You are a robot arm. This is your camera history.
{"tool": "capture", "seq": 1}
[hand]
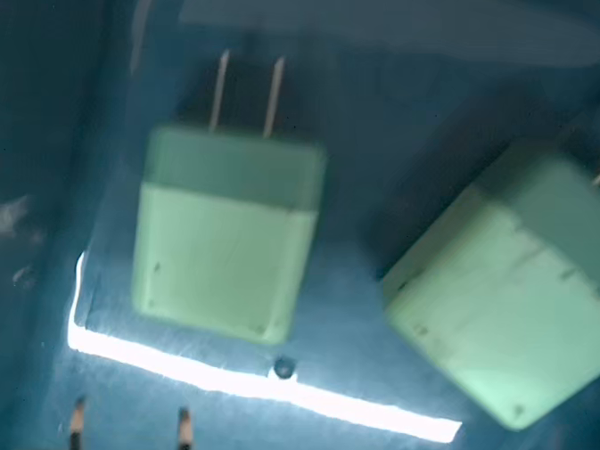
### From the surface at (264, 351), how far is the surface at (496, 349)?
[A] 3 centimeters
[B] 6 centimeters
B

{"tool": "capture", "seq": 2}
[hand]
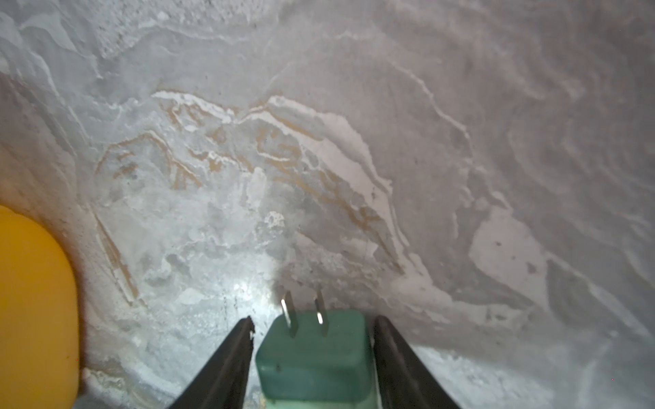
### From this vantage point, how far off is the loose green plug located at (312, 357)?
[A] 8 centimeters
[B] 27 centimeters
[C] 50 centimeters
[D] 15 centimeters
A

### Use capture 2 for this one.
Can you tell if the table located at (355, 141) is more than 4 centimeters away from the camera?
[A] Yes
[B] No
A

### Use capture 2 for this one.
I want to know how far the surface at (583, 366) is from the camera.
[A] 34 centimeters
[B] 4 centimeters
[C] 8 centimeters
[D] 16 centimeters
C

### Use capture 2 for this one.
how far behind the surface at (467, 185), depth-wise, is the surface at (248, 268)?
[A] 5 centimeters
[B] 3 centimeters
B

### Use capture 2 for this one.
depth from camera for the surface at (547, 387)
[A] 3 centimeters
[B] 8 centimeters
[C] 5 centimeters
B

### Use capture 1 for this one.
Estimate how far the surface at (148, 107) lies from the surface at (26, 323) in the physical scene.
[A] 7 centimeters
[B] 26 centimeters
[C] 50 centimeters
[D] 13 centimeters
A

